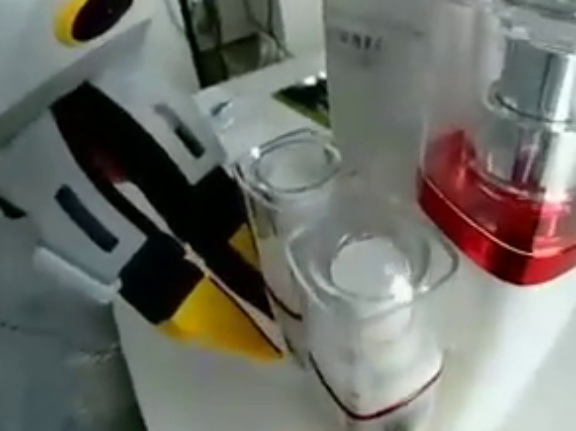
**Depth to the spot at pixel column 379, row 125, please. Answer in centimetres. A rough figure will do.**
The spot at pixel column 379, row 125 sits about 11 centimetres away.

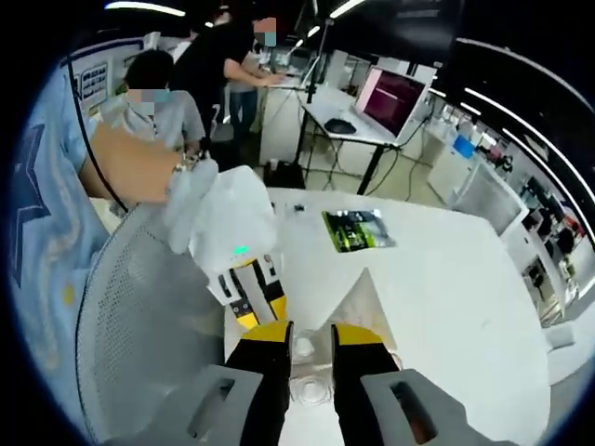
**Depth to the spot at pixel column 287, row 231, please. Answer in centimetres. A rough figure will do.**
The spot at pixel column 287, row 231 sits about 39 centimetres away.

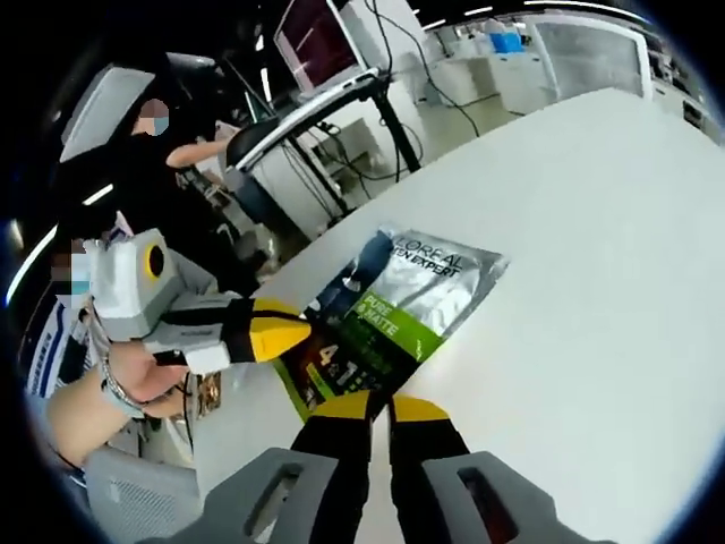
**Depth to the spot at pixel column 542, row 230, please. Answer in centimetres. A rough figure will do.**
The spot at pixel column 542, row 230 sits about 14 centimetres away.

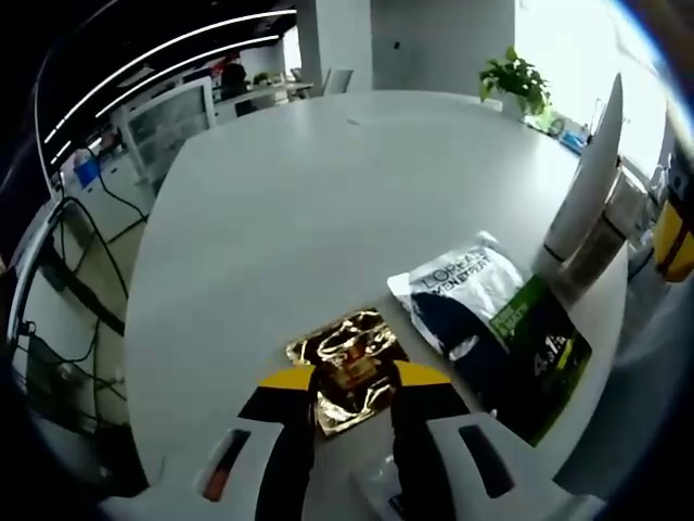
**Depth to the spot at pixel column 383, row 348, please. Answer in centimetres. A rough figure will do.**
The spot at pixel column 383, row 348 sits about 13 centimetres away.

